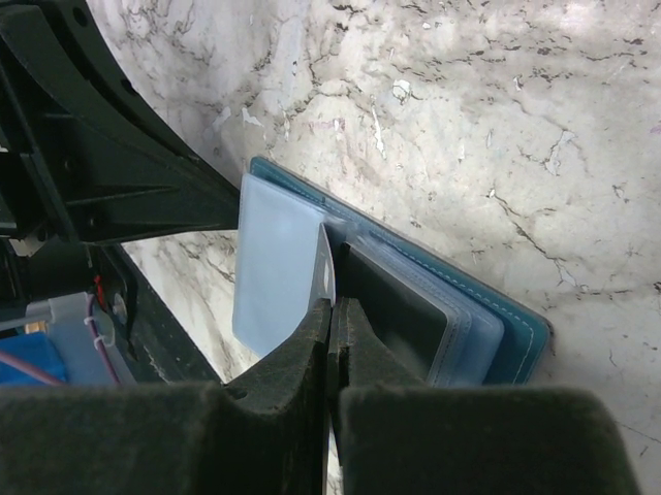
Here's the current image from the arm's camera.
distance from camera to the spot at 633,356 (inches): 4
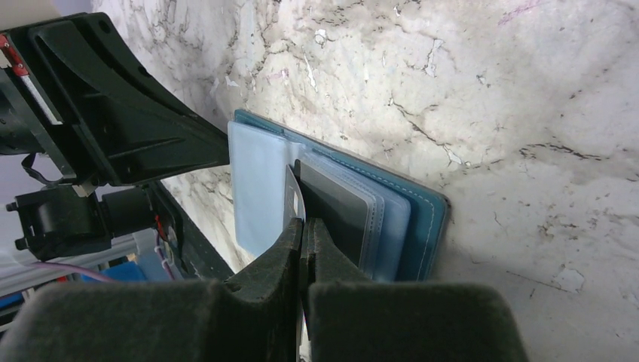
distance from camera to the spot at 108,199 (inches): 17
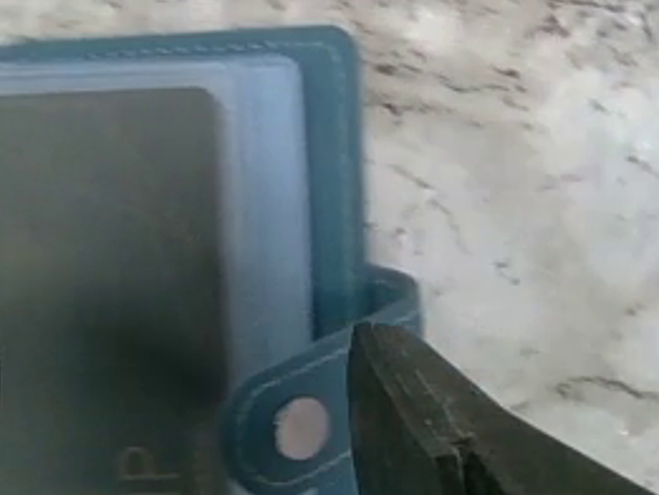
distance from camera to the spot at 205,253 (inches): 8
